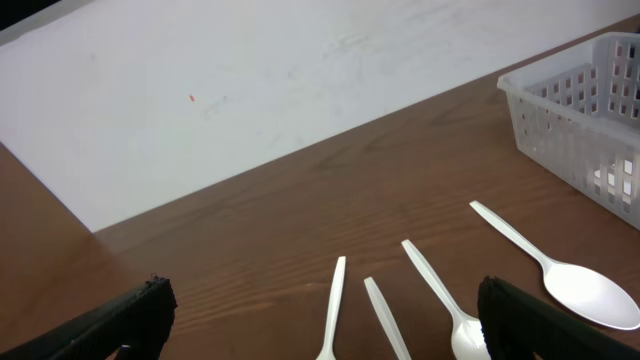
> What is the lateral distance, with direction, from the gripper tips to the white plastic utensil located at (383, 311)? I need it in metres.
0.052 right
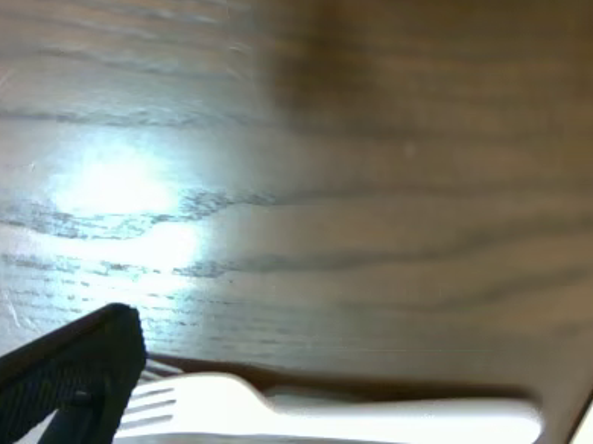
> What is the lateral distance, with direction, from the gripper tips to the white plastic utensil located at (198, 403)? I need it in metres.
0.063 left
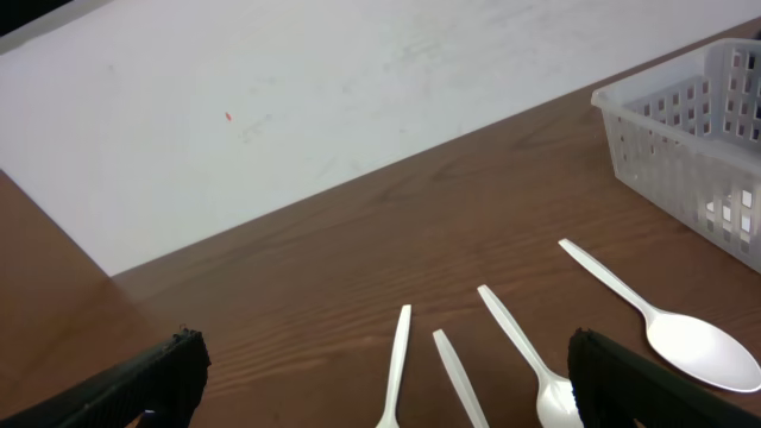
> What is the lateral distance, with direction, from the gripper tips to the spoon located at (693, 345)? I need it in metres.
0.180 right
